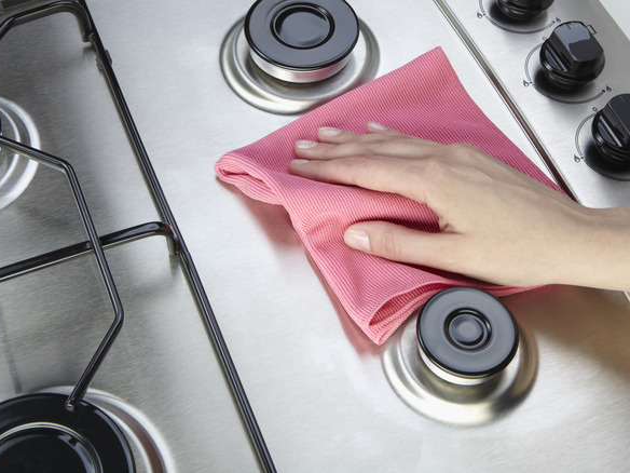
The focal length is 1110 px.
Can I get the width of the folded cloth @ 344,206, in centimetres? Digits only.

18.2

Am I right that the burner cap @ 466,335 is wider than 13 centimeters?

No

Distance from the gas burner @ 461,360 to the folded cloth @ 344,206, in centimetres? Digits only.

11.6

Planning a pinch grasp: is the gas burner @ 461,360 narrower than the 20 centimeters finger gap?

Yes

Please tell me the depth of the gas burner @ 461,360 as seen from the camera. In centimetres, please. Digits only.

64.5

